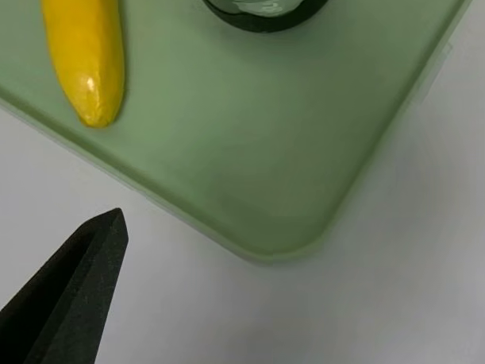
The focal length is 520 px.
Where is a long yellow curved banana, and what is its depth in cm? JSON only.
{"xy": [63, 0], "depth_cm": 24.1}
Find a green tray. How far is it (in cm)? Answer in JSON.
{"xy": [243, 135], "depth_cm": 26.3}
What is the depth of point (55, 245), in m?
0.274
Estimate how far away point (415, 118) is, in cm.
25.4
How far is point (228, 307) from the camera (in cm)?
26.1
